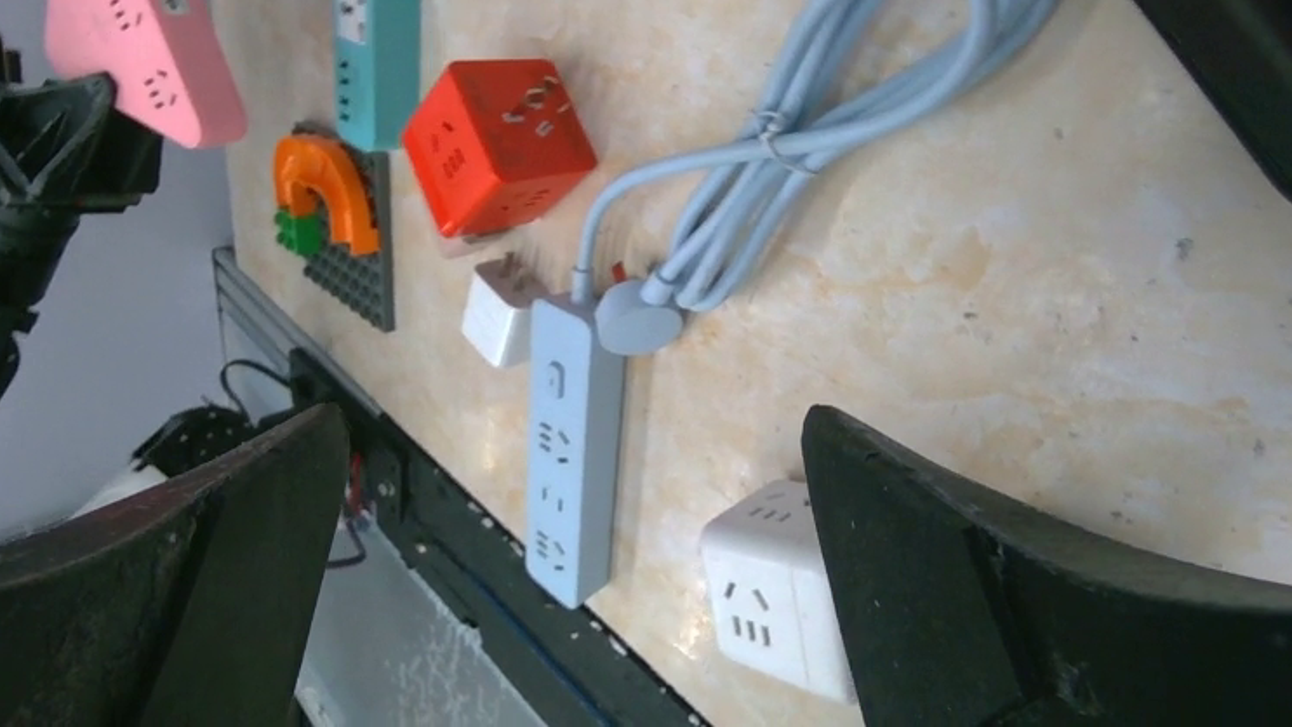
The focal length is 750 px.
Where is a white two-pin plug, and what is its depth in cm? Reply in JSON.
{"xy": [506, 287], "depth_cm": 39.9}
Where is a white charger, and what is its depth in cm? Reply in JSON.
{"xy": [778, 635], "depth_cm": 25.9}
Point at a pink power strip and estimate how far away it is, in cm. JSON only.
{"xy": [127, 26], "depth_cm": 39.4}
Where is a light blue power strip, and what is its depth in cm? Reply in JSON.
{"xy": [388, 49], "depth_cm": 42.4}
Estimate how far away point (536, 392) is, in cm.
38.3
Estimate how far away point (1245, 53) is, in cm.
16.3
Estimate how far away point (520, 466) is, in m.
0.465
